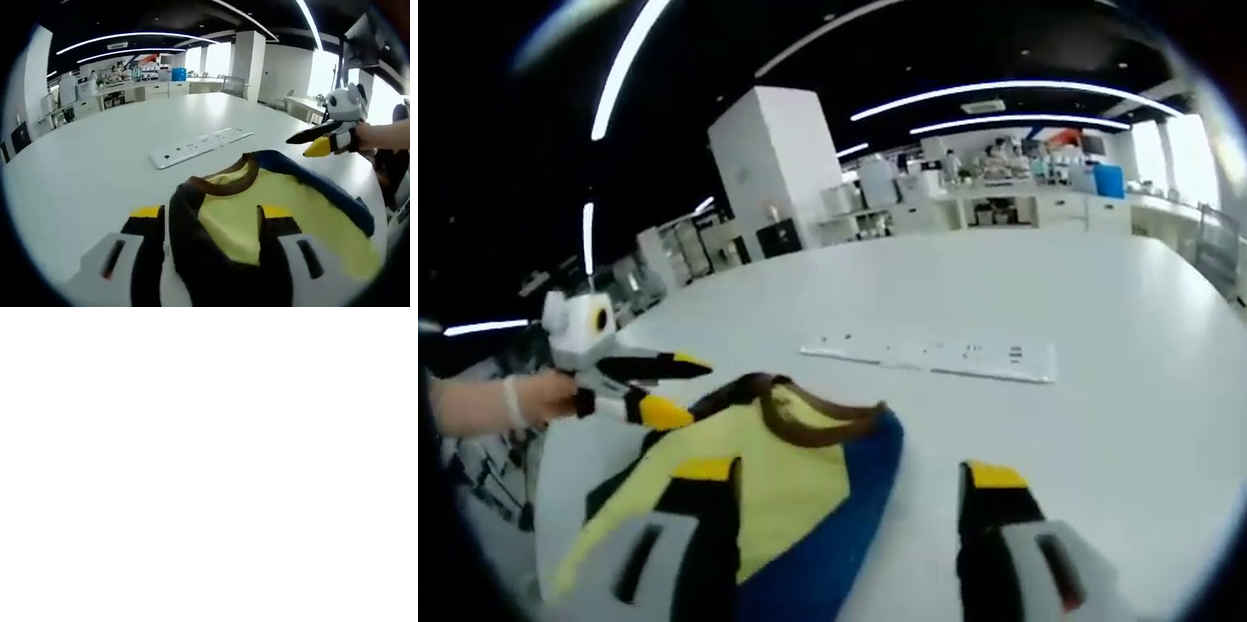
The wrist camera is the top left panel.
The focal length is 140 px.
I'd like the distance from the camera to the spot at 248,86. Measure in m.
3.65 m
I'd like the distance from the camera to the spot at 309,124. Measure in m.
0.57 m
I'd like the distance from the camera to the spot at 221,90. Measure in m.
2.80 m
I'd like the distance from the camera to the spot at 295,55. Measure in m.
3.01 m
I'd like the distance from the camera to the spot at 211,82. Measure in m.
2.64 m
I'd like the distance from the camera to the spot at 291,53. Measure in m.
3.07 m
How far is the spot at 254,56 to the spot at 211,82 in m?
1.98 m
